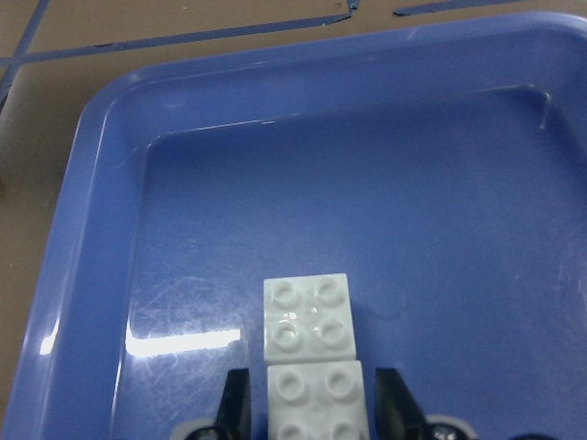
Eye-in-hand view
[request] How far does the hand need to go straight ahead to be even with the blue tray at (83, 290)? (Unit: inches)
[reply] Measured along the approach axis, the fingertips are short of the blue tray at (83, 290) by 1.0 in.
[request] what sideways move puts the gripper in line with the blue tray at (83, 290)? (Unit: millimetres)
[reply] To line the gripper up with the blue tray at (83, 290), it needs to move 91 mm to the left.
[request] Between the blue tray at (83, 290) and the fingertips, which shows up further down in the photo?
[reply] In the photo, the fingertips appear further down.
